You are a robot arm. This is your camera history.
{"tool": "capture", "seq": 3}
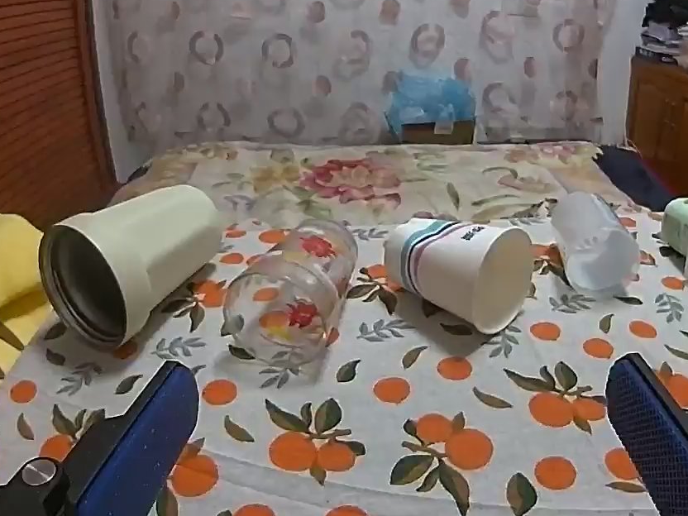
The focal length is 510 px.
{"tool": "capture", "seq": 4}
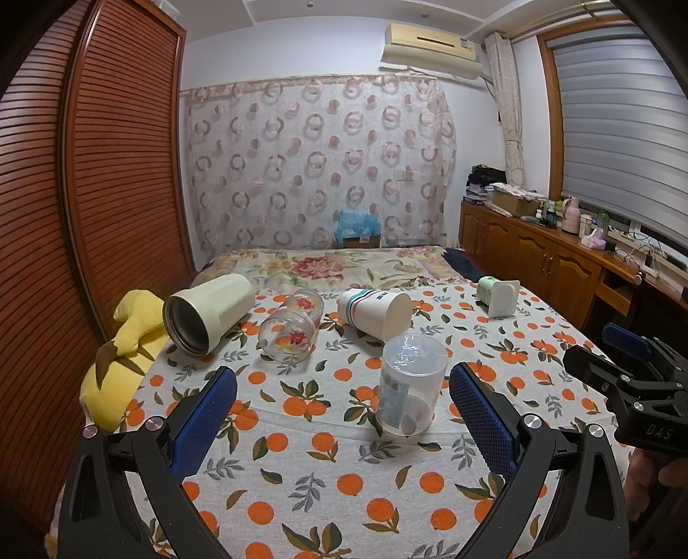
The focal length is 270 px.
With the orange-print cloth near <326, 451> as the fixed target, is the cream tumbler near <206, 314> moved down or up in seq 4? down
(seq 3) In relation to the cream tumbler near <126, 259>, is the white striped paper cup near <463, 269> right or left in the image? right
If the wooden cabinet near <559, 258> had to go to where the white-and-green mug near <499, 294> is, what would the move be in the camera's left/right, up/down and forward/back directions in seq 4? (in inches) 38.5 to the left; 7.8 down; 29.5 back
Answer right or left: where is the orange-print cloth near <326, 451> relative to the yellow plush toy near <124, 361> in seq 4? right
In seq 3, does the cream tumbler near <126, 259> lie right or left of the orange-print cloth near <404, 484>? left
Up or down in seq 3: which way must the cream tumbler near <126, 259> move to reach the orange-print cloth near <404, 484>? down
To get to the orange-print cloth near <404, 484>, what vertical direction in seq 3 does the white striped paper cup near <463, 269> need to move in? down
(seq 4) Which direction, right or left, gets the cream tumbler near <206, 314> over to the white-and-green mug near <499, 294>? right
